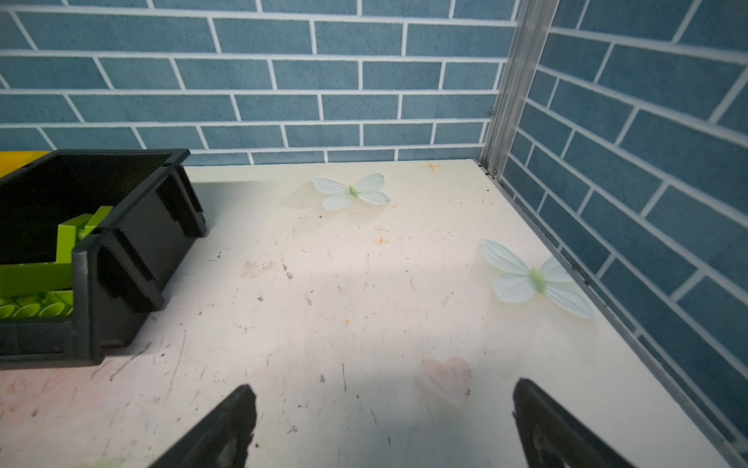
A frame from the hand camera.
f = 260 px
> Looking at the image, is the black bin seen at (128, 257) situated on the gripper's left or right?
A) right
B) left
B
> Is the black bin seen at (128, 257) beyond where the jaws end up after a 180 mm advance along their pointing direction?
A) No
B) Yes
A
